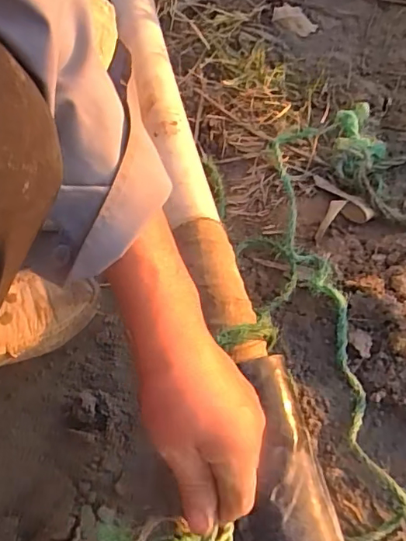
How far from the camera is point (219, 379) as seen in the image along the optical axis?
32.5 centimetres

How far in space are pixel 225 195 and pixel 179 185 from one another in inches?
3.77

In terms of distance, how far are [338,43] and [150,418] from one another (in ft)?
2.155

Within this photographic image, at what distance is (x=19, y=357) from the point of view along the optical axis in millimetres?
531

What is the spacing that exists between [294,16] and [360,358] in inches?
20.84

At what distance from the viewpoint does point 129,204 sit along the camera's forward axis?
297mm

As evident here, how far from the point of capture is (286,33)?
76.8cm

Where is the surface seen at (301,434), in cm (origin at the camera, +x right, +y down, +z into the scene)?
(8.5, 14.3, 45.8)

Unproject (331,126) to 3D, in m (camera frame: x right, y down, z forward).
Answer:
(0.160, -0.181, 0.668)

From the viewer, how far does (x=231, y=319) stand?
49.7 cm

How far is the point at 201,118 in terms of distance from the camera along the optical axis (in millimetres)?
709

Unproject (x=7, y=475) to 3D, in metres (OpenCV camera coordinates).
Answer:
(-0.200, 0.210, 0.515)

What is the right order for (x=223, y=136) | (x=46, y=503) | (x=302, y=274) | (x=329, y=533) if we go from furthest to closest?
(x=223, y=136)
(x=302, y=274)
(x=46, y=503)
(x=329, y=533)

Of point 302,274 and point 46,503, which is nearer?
point 46,503

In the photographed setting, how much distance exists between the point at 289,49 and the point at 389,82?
0.476 ft

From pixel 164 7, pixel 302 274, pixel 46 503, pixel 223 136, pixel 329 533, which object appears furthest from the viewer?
pixel 164 7

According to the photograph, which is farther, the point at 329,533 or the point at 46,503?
the point at 46,503

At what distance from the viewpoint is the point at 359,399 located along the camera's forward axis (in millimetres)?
523

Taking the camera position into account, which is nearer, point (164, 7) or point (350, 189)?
point (350, 189)

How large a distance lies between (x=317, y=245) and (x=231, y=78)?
0.274 meters

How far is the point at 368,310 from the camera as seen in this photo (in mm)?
538

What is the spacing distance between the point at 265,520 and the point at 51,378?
0.857 feet

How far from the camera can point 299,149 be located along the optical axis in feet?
2.199
